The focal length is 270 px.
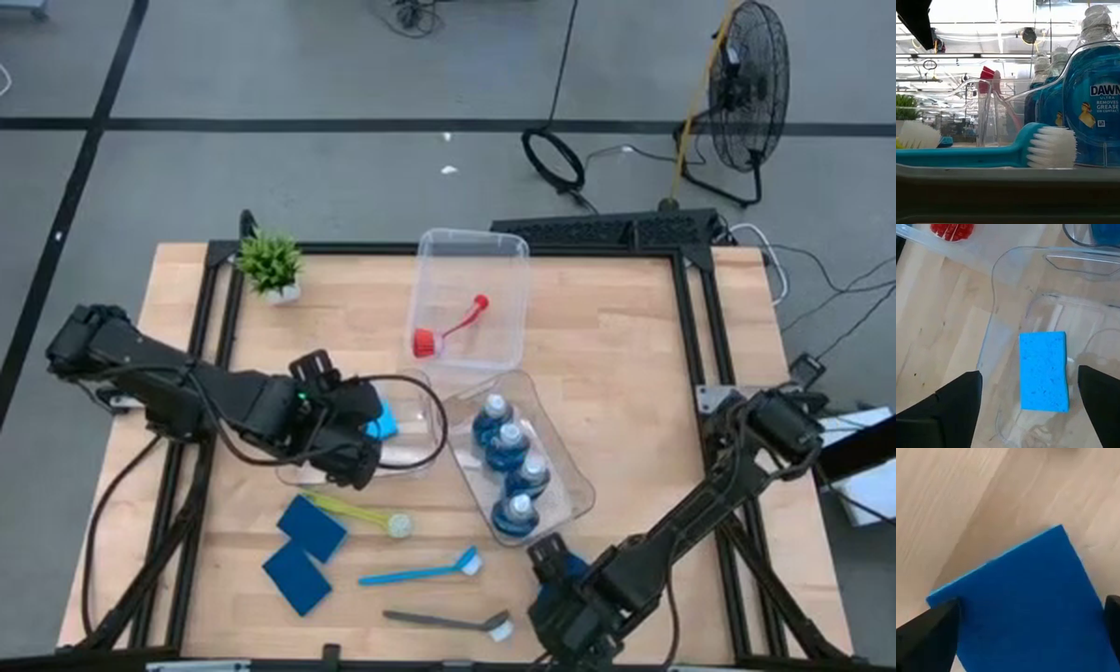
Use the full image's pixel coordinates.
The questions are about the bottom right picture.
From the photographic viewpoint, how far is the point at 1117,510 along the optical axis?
0.095 m

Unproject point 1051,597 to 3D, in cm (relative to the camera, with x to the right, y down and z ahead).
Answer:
(1.6, 1.4, 10.1)

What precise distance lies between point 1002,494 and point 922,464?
2.8 centimetres

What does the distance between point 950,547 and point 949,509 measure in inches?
0.51

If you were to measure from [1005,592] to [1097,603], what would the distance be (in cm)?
3.6

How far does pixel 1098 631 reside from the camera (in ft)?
0.342

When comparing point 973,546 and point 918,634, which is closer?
point 918,634

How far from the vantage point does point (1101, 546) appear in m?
0.097

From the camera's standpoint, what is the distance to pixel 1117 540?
97mm

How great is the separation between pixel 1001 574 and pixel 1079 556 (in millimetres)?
30

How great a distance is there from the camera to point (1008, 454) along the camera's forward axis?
90 millimetres

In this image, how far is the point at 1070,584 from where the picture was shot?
0.331ft

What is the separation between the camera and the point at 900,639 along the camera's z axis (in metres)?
0.068

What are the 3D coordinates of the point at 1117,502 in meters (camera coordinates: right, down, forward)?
(0.039, -0.021, 0.095)

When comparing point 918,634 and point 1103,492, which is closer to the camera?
point 918,634

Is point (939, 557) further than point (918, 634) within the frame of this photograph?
Yes

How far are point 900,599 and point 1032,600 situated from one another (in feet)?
0.157

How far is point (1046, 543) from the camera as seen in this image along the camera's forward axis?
9.8 centimetres

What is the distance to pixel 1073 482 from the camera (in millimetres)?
93

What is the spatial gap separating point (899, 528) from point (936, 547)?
14 mm

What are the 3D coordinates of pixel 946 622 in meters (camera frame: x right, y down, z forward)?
(-0.020, 0.020, 0.086)
